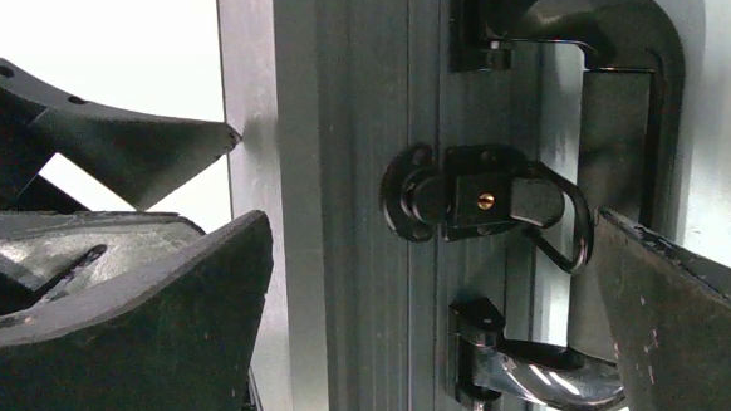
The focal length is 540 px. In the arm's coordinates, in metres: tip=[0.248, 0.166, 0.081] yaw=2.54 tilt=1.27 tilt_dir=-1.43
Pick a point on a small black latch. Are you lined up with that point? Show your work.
Small black latch: pixel (491, 192)
Going straight down, the gripper lands at: (564, 205)
Offset right in the image ≈ -0.021 m
Offset up in the image ≈ 0.002 m
Image right, in the arm's axes = (cos(yaw), sin(yaw)) = (cos(2.54), sin(2.54)) = (-0.824, 0.566)
Image up, in the arm's axes = (-sin(yaw), cos(yaw)) = (-0.566, -0.824)
Move = offset right × image right + offset up × image up = -0.021 × (-0.824, 0.566) + 0.002 × (-0.566, -0.824) = (0.016, -0.014) m
New position = tip + move = (0.248, 0.166) + (0.016, -0.014) = (0.264, 0.152) m
Length of the move = √(0.016² + (-0.014)²) = 0.021 m
Lined up (within 0.02 m)? 0.021 ≥ 0.02, so no
